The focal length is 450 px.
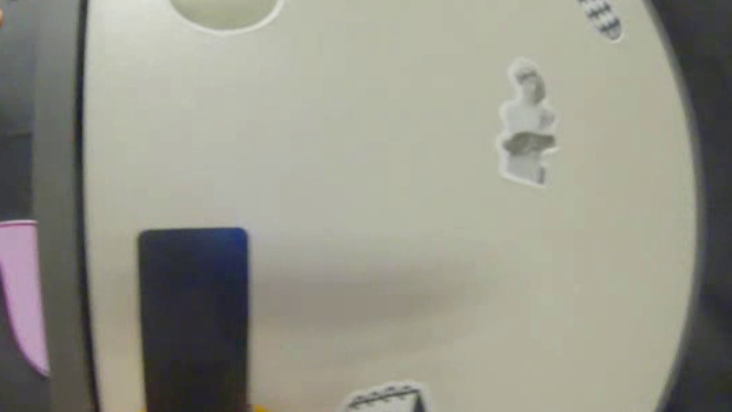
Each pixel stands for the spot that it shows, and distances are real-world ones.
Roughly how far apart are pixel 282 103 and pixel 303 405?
0.12 m

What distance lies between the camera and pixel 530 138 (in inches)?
7.39

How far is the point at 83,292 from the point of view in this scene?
12.0 centimetres

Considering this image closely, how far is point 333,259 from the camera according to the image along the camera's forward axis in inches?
6.02

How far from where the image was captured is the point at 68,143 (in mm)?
120

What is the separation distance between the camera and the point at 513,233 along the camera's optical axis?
182 mm

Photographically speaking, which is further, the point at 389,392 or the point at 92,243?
the point at 389,392

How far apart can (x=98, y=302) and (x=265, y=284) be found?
56 mm

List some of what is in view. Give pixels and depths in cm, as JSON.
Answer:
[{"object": "cabinet door", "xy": [395, 246], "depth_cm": 16.2}]

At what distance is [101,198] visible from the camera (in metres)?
0.12

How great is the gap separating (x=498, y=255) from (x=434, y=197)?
41mm

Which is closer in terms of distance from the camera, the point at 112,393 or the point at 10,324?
the point at 112,393

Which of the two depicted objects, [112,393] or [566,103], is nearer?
[112,393]

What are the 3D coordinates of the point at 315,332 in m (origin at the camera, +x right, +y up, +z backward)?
(-0.016, -0.050, -0.150)

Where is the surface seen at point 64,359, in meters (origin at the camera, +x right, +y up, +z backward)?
(-0.097, -0.060, -0.115)

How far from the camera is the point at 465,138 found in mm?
174

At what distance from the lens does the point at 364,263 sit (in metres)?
0.16

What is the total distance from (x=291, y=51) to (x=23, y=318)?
567mm
